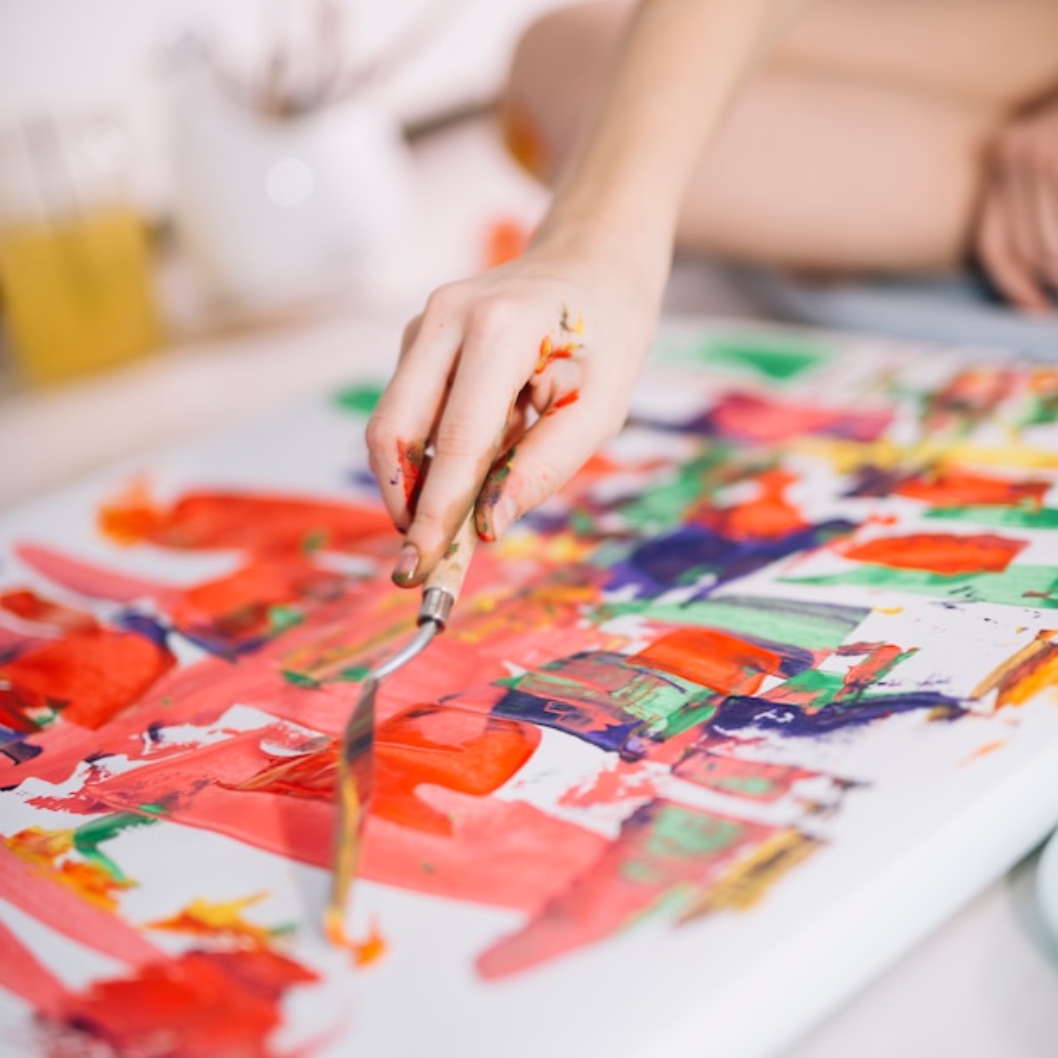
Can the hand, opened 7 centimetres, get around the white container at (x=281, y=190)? No
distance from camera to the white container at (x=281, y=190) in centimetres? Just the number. 97.4
